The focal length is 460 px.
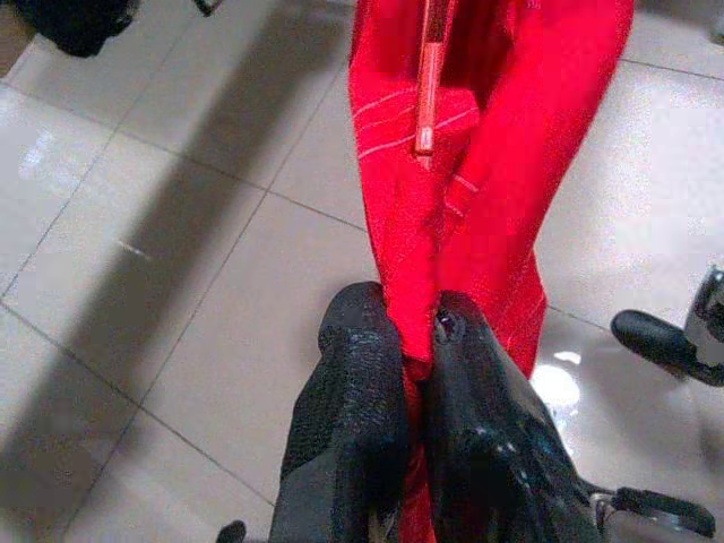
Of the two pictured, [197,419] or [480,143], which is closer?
[480,143]

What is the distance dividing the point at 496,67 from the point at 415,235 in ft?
0.201

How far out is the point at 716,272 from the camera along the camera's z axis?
491mm

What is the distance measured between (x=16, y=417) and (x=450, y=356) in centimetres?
123.2

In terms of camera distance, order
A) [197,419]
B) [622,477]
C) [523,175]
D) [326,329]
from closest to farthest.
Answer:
[326,329] → [523,175] → [622,477] → [197,419]

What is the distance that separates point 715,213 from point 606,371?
34.9cm

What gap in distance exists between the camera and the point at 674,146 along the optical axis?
848 millimetres

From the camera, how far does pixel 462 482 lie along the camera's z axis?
0.195 ft

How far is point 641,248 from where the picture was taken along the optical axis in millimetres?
799

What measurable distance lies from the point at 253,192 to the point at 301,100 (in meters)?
0.256

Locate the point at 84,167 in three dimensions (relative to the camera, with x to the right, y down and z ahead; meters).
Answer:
(-0.733, -0.275, 1.191)

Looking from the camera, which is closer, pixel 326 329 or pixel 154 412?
pixel 326 329

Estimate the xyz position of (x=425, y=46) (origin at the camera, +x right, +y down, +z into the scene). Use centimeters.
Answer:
(1.4, -5.0, 10.1)

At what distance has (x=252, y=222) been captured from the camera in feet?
3.302

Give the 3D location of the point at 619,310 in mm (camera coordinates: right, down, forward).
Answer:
(435, 64, 771)

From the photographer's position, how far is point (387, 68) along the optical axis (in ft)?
0.366

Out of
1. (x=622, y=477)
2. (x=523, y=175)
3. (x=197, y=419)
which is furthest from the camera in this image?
(x=197, y=419)

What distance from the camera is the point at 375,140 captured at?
10.6 cm

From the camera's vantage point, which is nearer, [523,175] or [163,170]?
[523,175]

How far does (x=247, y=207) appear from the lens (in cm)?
102.1

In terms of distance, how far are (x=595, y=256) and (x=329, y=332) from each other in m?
0.846

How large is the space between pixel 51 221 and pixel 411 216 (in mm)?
1345

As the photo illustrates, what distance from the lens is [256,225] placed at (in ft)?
3.288
